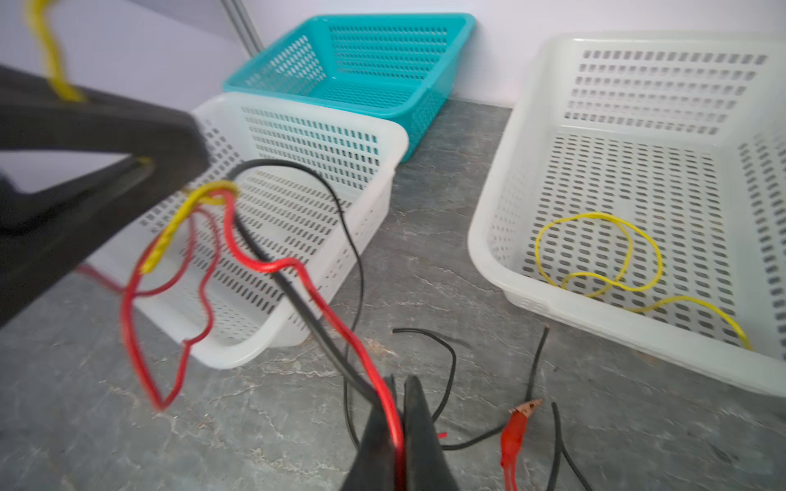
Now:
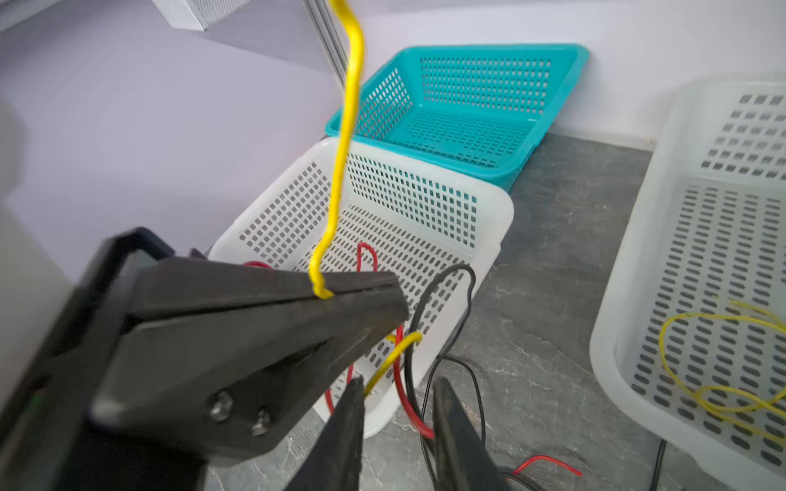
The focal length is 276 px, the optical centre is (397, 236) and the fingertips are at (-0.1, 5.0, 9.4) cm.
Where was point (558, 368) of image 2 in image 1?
[457, 291]
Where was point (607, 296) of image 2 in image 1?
[482, 196]
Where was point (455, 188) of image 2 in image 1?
[356, 129]
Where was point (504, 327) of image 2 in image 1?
[411, 264]
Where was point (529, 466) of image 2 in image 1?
[431, 381]
